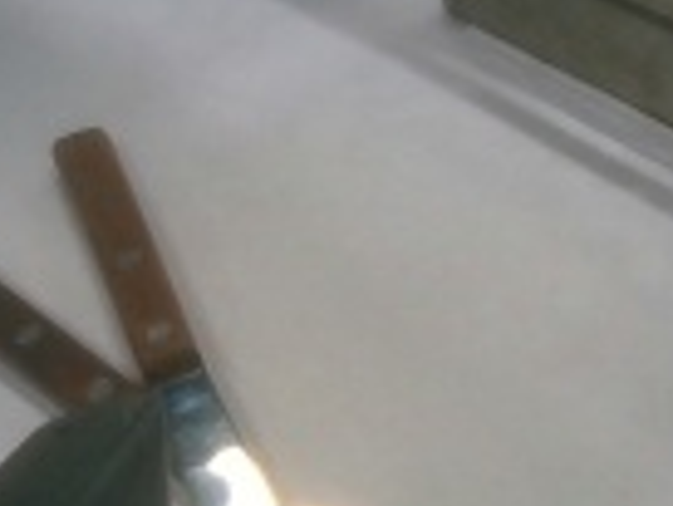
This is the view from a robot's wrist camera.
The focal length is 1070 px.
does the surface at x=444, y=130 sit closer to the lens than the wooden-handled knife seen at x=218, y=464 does no
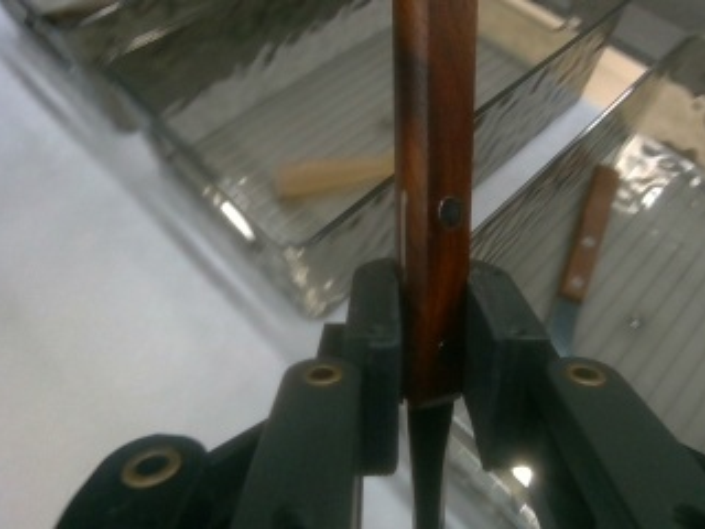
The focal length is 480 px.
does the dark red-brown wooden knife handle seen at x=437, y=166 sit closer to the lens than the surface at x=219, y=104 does yes
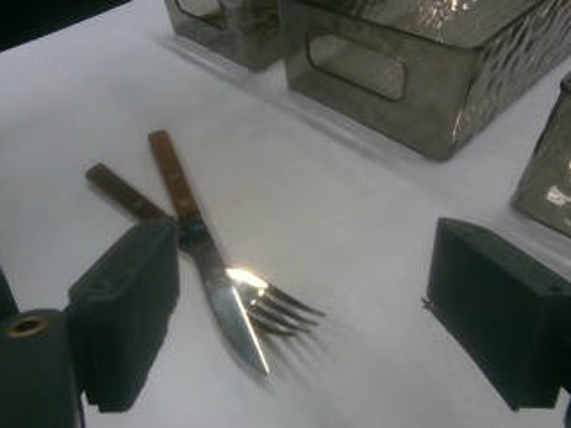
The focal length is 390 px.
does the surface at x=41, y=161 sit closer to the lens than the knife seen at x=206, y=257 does no
